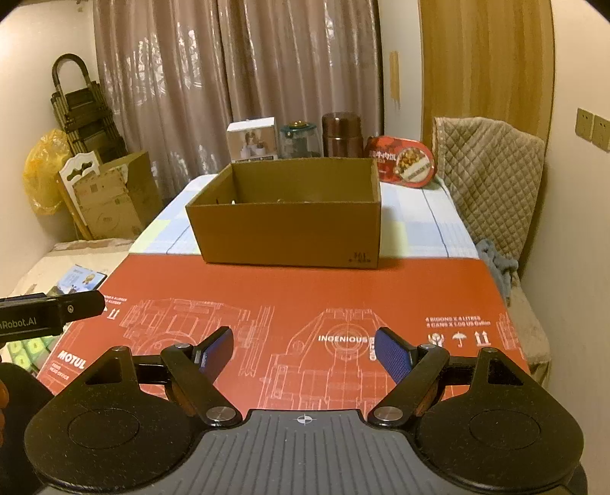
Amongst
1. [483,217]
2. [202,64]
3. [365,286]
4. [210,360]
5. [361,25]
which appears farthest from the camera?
[202,64]

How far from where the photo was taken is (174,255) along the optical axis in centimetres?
58.5

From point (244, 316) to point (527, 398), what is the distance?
1.360ft

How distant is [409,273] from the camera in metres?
0.474

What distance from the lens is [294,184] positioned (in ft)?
2.088

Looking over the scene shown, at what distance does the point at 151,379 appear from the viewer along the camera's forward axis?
0.264 feet

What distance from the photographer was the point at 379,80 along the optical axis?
1290mm

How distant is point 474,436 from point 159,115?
2057 millimetres

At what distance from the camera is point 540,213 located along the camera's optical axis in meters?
0.767

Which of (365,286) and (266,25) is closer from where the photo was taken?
(365,286)

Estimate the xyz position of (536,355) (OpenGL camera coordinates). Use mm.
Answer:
(679, -269, -598)

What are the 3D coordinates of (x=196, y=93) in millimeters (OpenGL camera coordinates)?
(-666, 1050, -1438)

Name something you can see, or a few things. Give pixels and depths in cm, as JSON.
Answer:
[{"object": "curtain", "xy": [236, 76], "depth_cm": 130.9}]

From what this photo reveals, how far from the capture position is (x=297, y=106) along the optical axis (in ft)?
4.821

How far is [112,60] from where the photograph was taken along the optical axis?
4.133 ft

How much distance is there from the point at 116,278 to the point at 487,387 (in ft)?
2.197

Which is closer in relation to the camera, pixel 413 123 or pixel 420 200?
pixel 420 200

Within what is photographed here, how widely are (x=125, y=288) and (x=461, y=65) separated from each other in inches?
41.11
